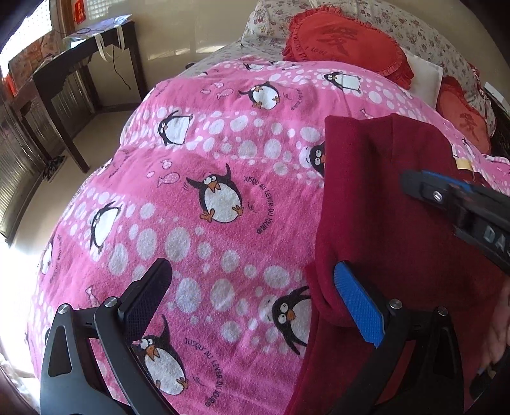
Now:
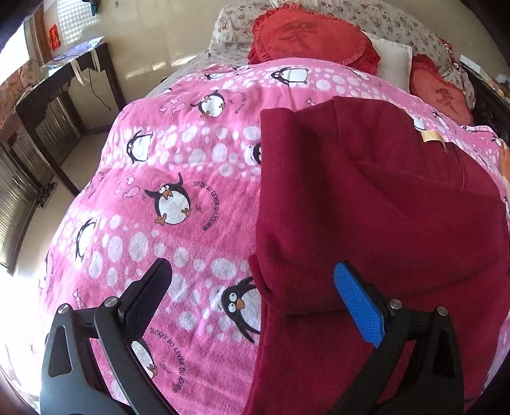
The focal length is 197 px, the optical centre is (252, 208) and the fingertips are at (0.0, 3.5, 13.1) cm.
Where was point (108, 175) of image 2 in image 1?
[134, 155]
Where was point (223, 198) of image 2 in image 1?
[278, 199]
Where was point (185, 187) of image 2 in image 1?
[234, 181]
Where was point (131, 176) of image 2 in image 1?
[166, 159]
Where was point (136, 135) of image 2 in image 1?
[171, 115]
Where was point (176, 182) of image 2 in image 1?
[223, 174]
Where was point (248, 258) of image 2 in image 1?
[303, 267]
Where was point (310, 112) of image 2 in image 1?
[372, 124]
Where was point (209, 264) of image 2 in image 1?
[262, 271]
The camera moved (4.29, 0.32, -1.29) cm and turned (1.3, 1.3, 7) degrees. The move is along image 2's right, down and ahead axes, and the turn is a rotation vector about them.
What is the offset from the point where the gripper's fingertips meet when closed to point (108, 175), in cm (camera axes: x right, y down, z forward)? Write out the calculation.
Same point in image 1: (134, 155)
Lens distortion: too large to triangulate
Estimated depth ≈ 21.9 cm
Right of the camera ≈ -20.1 cm
Down from the camera ≈ -4.6 cm
From the fingertips = (right, down, depth) - fingertips = (-20.1, -4.6, 21.9) - (0.0, 3.5, 13.1) = (-20.1, -8.1, 8.8) cm
Between the fingers? no
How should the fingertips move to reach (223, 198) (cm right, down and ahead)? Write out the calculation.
Same point in image 1: (278, 199)
Lens distortion: small
Corrected for the turn = (278, 199) rotated by (-1.3, -1.3, -7) degrees = (272, 201)
Shift in x = 272 - 223 = 49 px
Pixels from centre = 272 - 252 = 20 px
Depth = (focal length · move right - pixels from centre · move ahead) / shift = (197 · 4.29 - 20 · (-1.29)) / 49 = (845.13 - (-25.8)) / 49 = 870.93 / 49 = 17.8 cm
Right of the camera = (x - centre x) · depth / focal length = (223 - 252) · 17.8 / 197 = -2.6 cm
Down from the camera = (y - centre y) · depth / focal length = (198 - 208) · 17.8 / 197 = -0.9 cm
From the fingertips = (right, down, depth) - fingertips = (-2.6, -0.9, 17.8) - (0.0, 3.5, 13.1) = (-2.6, -4.4, 4.7) cm
Between the fingers? no
